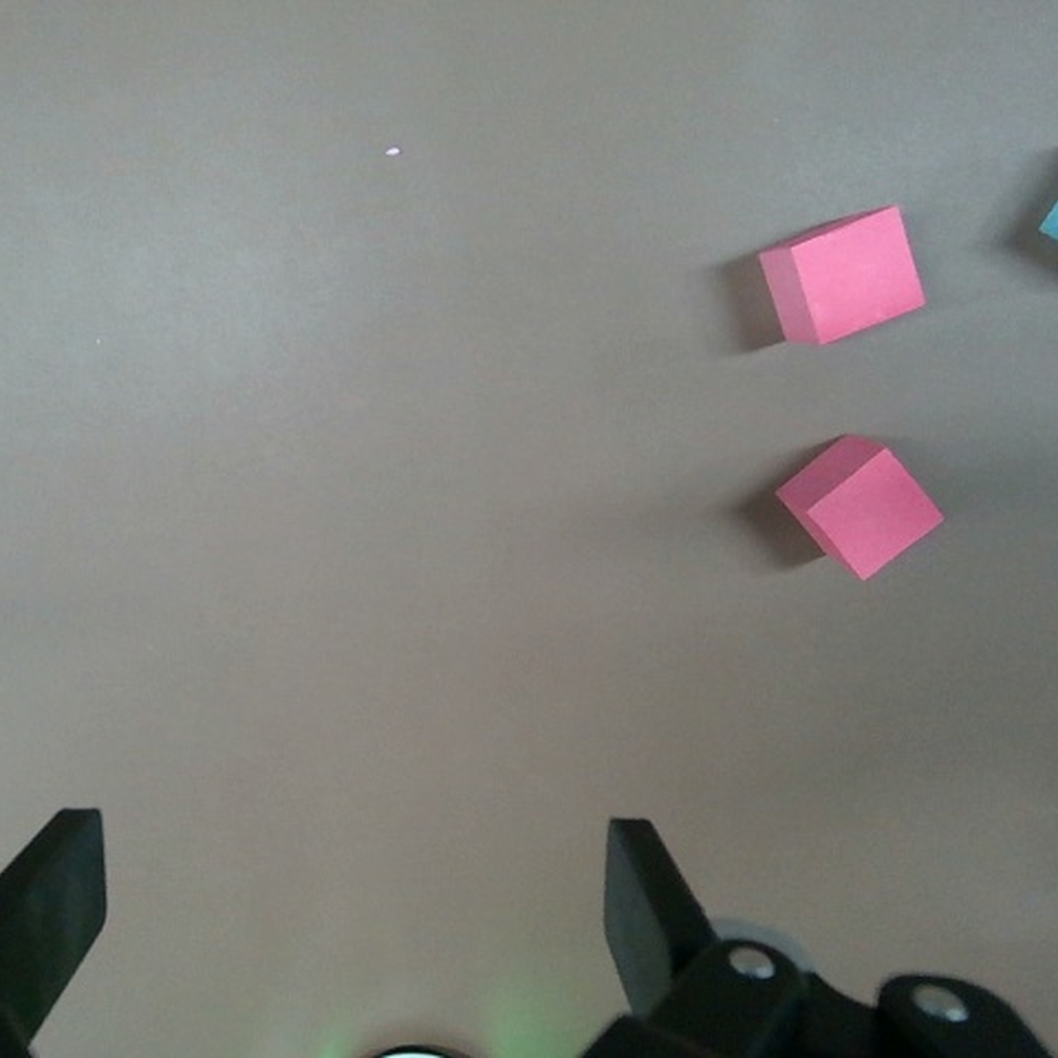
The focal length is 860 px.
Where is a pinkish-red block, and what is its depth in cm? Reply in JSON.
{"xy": [856, 497], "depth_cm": 51.3}
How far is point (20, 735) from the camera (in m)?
0.663
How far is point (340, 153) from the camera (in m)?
0.540
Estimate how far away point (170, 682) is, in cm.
64.3
